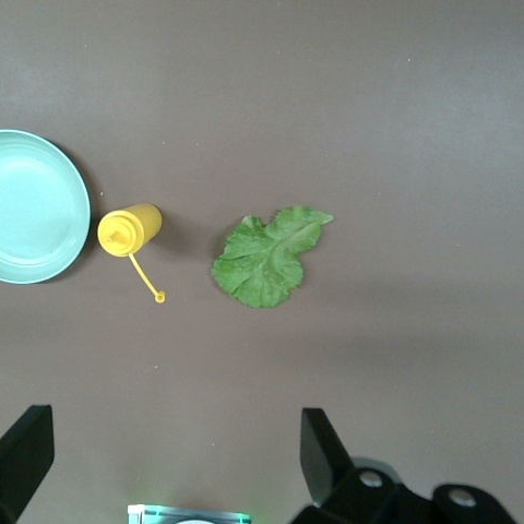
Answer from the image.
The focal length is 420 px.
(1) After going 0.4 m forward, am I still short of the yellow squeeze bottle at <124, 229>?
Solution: No.
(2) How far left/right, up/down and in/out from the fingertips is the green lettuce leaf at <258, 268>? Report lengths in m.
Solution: Right: 0.080 m, then up: 0.008 m, then forward: 0.403 m.
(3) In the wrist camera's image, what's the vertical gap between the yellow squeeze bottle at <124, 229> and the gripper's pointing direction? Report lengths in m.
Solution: Up: 0.063 m.
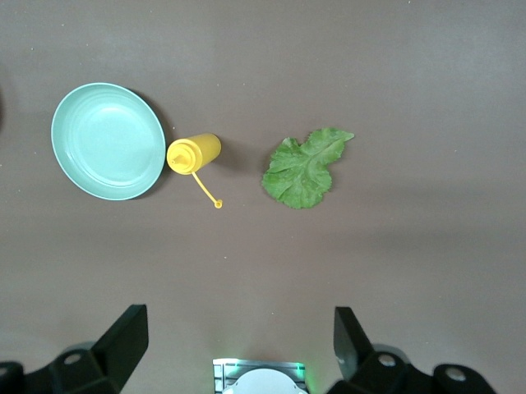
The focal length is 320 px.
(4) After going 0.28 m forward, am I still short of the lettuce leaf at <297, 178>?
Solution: Yes.
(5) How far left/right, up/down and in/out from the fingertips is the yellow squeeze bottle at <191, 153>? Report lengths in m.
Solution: Left: 0.081 m, then up: 0.088 m, then forward: 0.255 m.
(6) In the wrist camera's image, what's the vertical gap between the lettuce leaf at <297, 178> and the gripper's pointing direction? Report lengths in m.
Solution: Up: 0.049 m.
